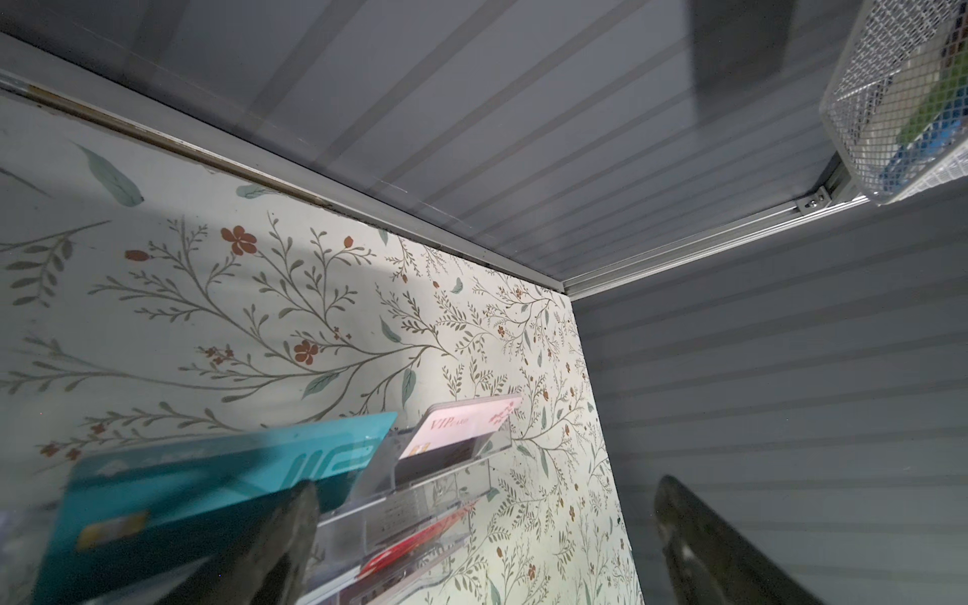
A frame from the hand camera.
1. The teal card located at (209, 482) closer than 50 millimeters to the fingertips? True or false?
false
